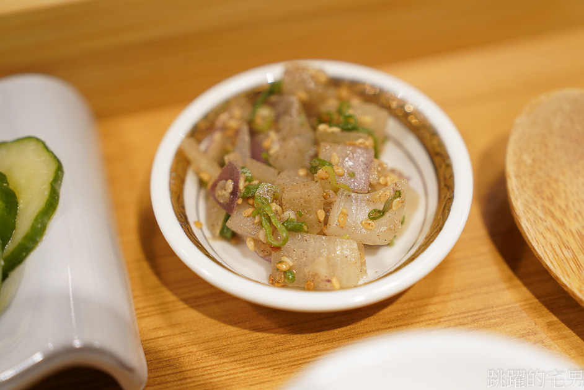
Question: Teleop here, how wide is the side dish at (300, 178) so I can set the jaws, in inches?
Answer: 2.6

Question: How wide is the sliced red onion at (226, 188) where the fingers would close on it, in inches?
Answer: 0.3

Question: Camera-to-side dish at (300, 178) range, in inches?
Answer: 6.1

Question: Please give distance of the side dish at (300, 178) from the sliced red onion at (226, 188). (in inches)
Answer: 0.9

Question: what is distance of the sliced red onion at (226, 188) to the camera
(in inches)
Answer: 6.0

